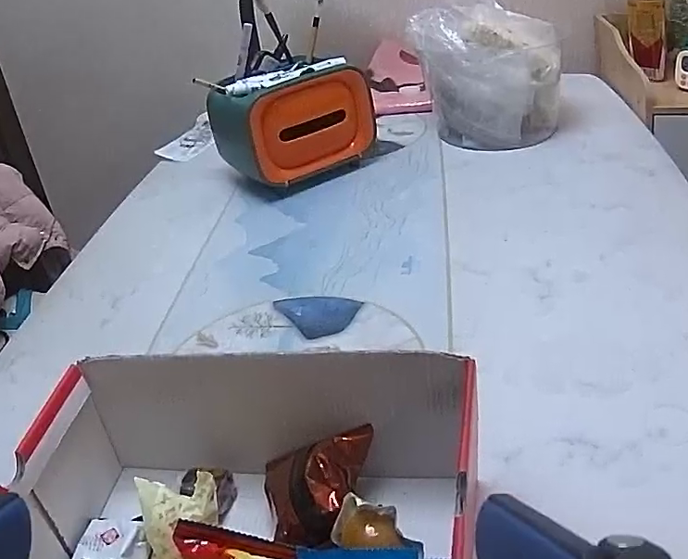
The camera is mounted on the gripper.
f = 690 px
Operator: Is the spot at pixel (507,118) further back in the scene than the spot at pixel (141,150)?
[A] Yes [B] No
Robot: [B]
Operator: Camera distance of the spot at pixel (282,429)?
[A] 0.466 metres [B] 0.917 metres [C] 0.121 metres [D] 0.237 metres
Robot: [A]
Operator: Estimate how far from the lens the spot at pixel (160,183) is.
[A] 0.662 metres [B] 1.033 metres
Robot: [B]
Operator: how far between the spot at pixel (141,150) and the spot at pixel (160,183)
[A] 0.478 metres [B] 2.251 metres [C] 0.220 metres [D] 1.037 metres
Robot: [A]
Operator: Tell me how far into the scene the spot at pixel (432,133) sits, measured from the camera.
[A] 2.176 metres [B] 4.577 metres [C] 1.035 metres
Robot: [C]
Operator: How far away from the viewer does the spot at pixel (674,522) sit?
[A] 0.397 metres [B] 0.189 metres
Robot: [A]
